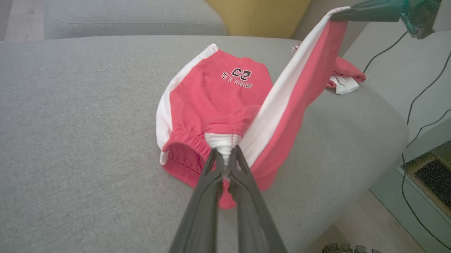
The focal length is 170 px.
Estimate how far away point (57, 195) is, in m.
0.16
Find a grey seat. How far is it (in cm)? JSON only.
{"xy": [80, 18], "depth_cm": 41.7}
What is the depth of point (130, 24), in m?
0.47
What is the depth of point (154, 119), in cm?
23.1
